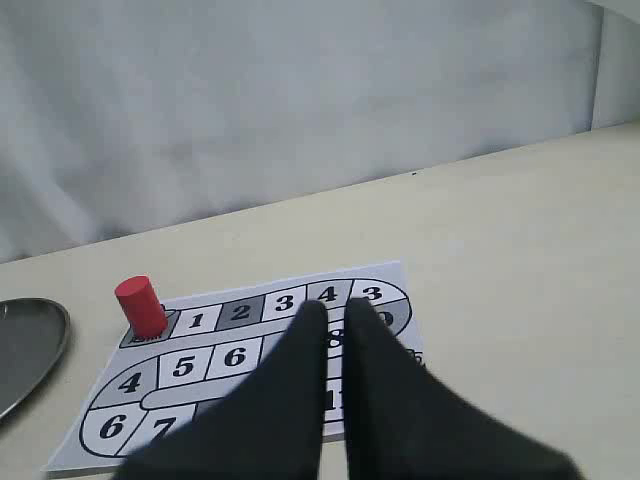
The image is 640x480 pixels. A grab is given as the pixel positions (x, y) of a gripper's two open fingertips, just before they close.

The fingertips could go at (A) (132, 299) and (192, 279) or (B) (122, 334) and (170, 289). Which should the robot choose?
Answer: B

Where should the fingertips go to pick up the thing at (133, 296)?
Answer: [[114, 323], [169, 297]]

